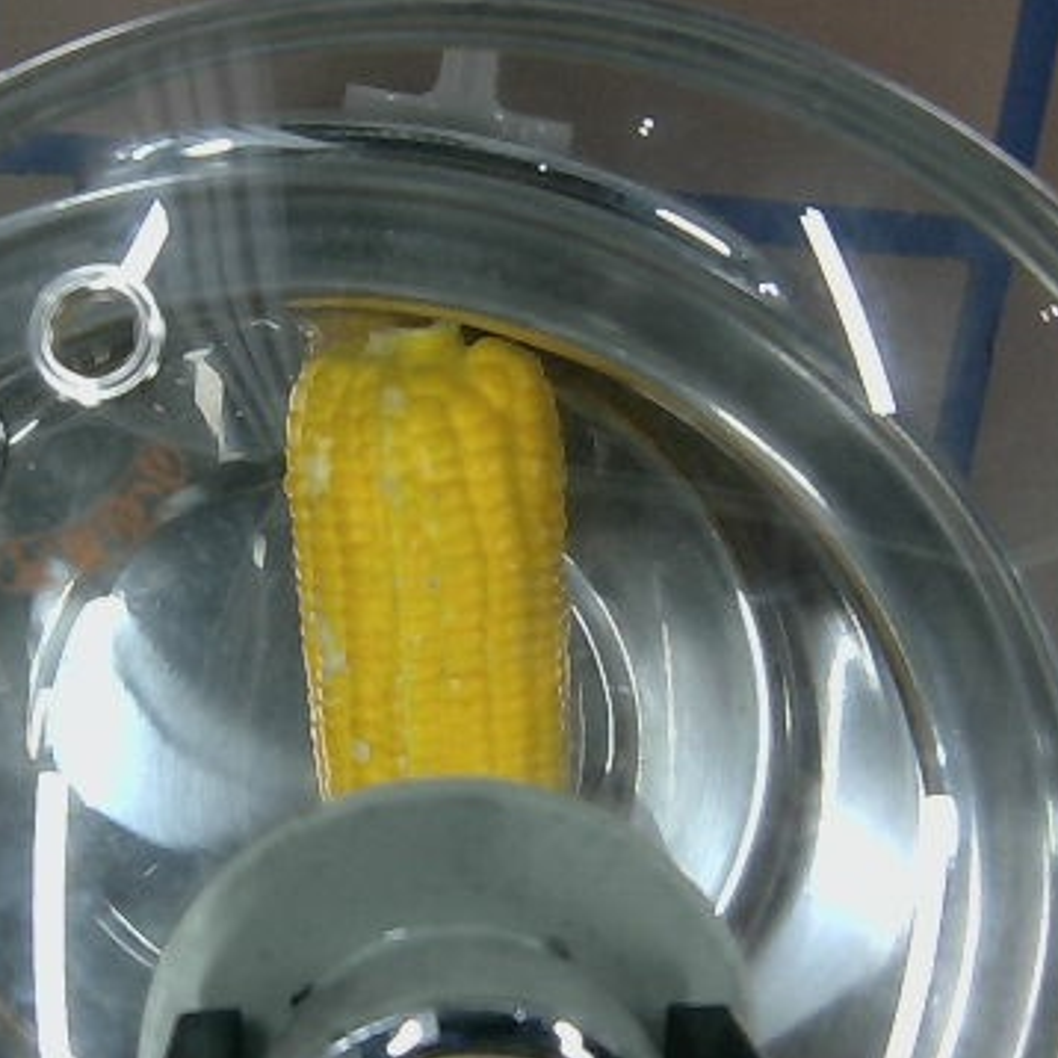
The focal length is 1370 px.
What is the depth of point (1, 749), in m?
0.27
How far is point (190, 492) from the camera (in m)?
0.27
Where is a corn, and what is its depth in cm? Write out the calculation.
Location: (421, 432)
Edge pixels: (298, 559), (561, 553)
Span in pixels = √((561 - 298)² + (559 - 553)²) = 263 px
Actual span ≈ 4.7 cm
Depth = focal length × actual span / span in pixels = 1370 × 4.7 / 263 = 24.5 cm
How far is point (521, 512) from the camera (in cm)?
23.7
